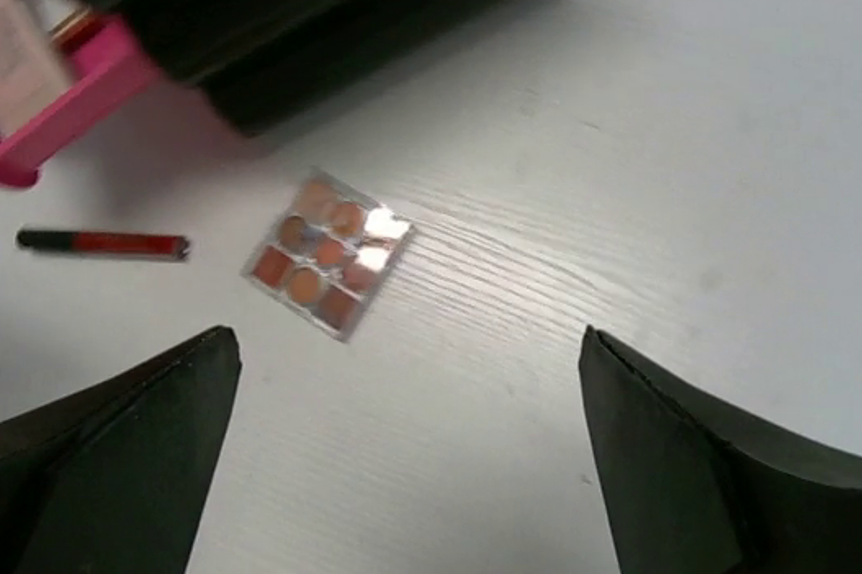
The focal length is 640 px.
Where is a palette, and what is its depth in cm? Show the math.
Pixel: (324, 262)
Edge pixels: (293, 308), (365, 196)
Size in the image = √((365 - 293)² + (308 - 196)²) = 133 px
True size ≈ 7.1 cm
Distance from the camera = focal length · true size / size in the image = 640 · 7.1 / 133 = 34.2 cm
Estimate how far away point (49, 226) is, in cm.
37.9
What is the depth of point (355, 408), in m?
0.323
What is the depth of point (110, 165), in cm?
37.8
